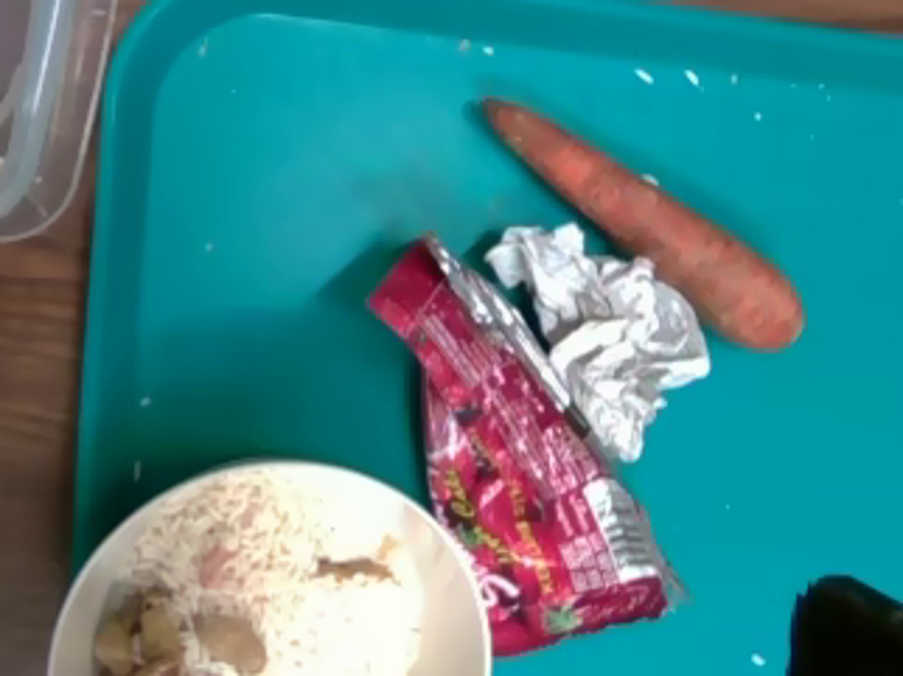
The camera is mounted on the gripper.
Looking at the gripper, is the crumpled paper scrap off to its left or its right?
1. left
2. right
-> 2.
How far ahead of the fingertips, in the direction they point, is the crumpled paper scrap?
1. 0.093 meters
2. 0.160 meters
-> 2.
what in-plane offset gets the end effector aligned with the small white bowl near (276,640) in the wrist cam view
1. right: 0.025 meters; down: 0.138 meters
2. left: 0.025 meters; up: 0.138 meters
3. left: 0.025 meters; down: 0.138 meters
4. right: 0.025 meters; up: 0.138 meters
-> 3.
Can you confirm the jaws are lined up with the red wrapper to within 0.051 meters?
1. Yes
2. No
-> 2.
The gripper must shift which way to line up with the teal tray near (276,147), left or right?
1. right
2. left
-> 2.
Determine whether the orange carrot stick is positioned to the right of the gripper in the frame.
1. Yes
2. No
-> 1.
